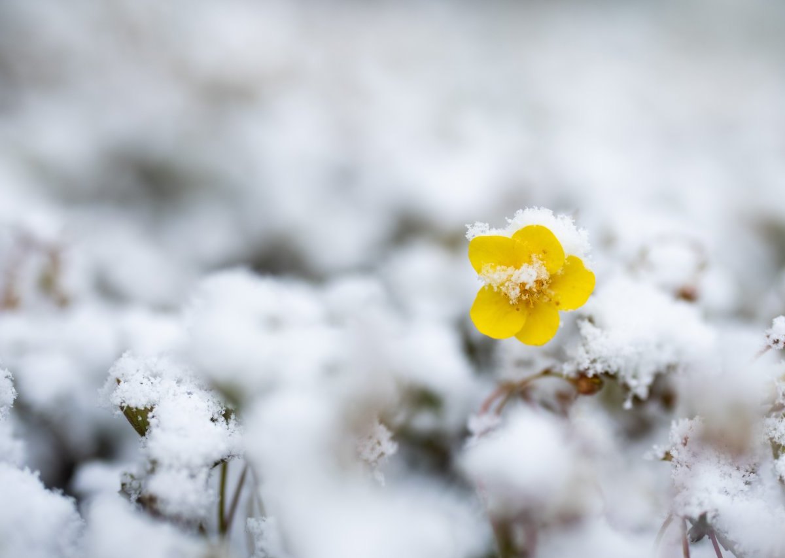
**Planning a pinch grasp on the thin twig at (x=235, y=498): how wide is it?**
0.1 cm

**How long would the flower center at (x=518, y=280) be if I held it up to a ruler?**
1.1 cm

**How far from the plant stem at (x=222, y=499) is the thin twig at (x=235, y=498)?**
0.3 cm

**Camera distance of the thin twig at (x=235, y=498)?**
11.3 cm

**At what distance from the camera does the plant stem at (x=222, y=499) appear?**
11.1 cm

